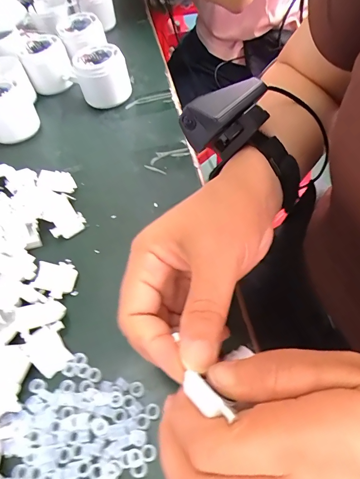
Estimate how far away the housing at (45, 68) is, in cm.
43.0
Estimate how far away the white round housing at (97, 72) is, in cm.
40.3
